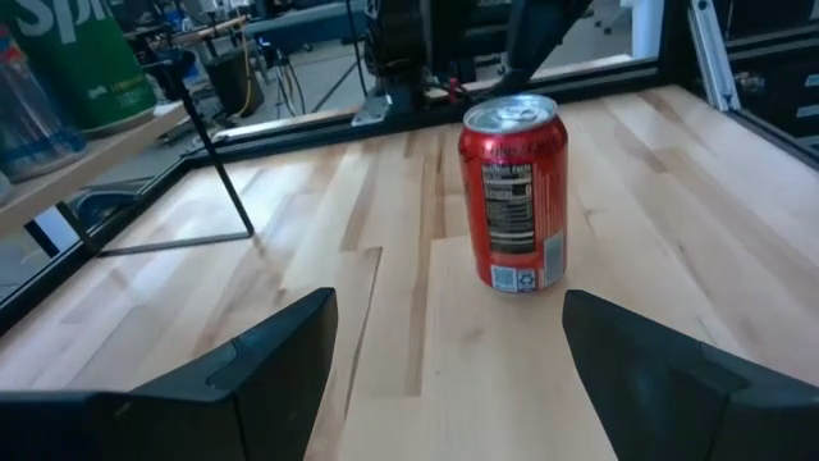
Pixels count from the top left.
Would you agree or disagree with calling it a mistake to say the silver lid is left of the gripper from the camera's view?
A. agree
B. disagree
A
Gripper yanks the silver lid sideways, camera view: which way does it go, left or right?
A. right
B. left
B
